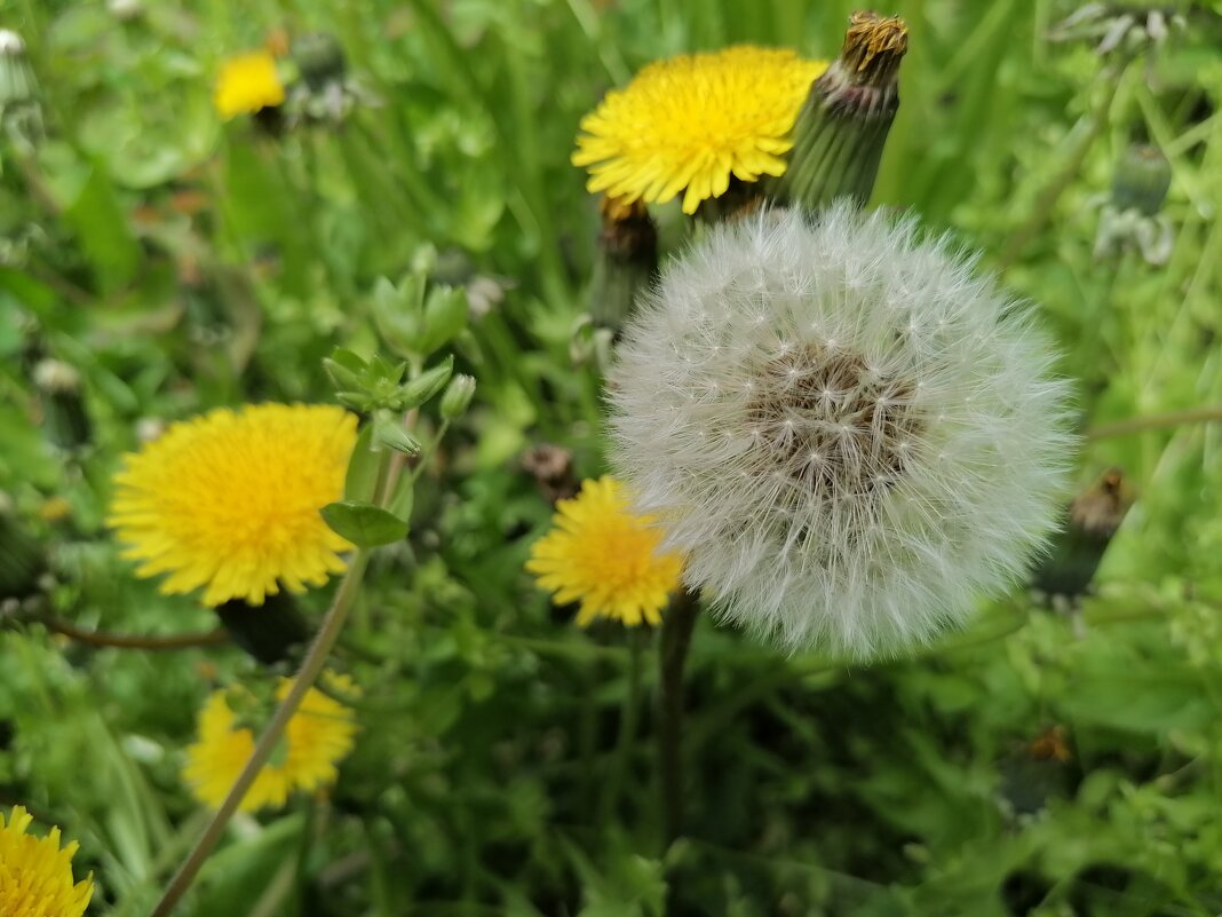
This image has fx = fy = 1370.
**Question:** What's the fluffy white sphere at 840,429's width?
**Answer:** 4.9 centimeters

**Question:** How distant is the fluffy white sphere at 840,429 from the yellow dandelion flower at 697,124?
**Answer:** 4.1 centimeters

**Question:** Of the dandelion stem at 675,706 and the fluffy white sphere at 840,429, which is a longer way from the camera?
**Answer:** the dandelion stem

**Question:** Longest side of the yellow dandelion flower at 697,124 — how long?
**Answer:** 3.3 centimeters

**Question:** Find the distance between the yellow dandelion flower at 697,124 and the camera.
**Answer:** 16.5 centimeters

